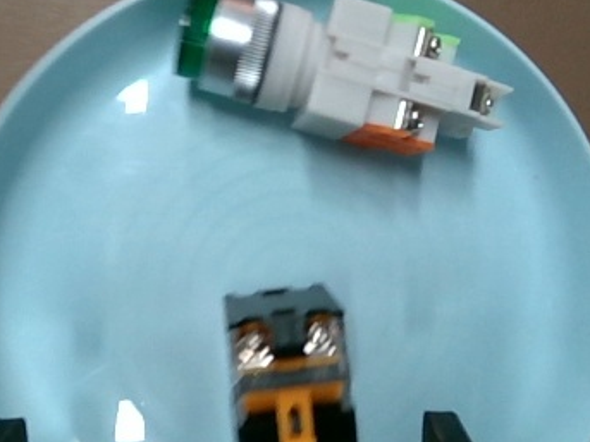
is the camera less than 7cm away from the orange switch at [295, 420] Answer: no
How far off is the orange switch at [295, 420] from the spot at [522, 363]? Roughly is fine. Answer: 8cm
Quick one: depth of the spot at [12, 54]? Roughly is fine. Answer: 18cm
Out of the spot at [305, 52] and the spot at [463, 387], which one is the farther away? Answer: the spot at [463, 387]
